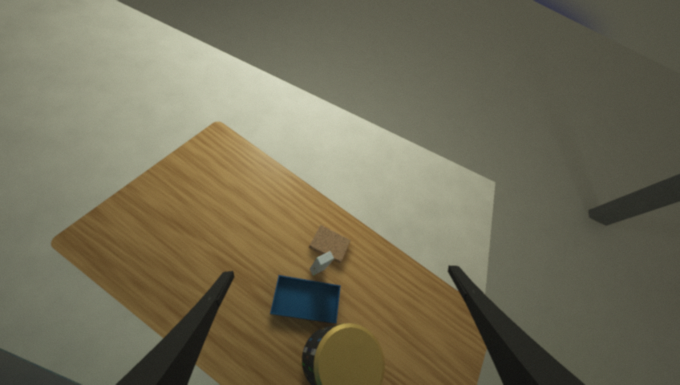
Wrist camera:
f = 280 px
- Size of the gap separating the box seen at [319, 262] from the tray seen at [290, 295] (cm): 0.9
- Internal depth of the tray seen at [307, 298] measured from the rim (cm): 1.1
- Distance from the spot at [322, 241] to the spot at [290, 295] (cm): 9.1
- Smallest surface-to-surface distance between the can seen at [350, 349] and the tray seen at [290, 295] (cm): 0.5
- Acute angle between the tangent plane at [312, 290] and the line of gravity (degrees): 90
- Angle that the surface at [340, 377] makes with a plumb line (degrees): 90
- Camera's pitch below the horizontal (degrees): 59
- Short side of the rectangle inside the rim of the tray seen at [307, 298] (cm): 4.7
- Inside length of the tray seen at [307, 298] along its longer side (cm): 8.8
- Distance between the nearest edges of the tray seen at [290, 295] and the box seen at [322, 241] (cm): 3.4
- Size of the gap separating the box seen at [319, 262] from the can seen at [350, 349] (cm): 7.2
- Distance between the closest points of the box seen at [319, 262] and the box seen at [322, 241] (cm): 1.2
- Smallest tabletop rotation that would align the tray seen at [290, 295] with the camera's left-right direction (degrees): 7
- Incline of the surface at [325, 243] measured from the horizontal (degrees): 0
